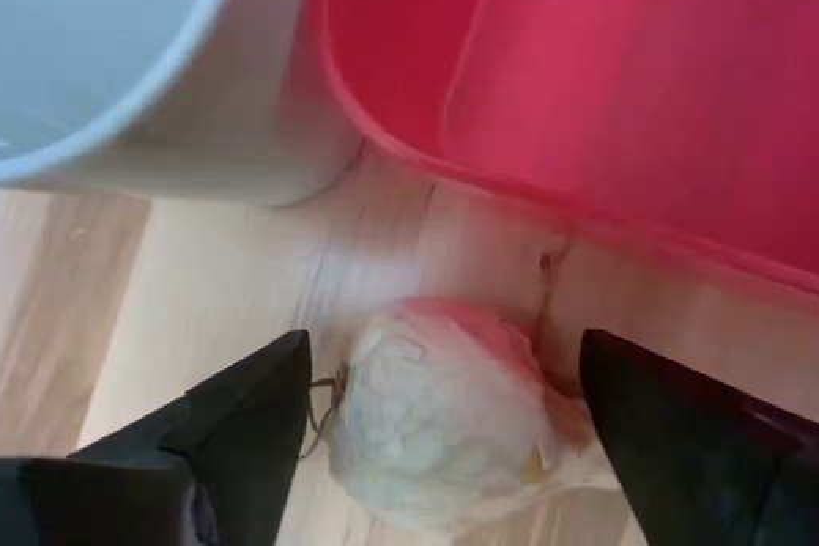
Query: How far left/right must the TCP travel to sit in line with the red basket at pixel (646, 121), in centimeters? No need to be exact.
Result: It's 4 cm right.
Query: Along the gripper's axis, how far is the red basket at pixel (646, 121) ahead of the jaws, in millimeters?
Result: 18 mm more.
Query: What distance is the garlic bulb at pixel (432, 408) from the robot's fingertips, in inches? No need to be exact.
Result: Distance is 1 in.
